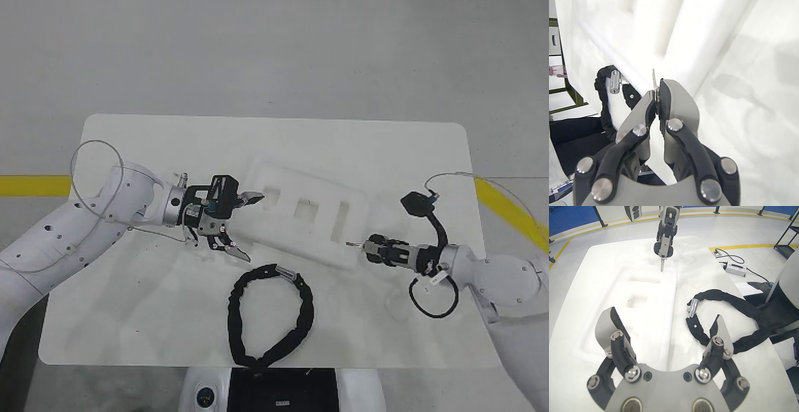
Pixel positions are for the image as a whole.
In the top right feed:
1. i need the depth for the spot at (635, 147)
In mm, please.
About 76 millimetres.
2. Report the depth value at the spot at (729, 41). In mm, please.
The spot at (729, 41) sits about 141 millimetres away.
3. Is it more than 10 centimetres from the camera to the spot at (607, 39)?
Yes
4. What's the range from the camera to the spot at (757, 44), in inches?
The camera is 5.1 inches from the spot at (757, 44).
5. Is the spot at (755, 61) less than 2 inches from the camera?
No
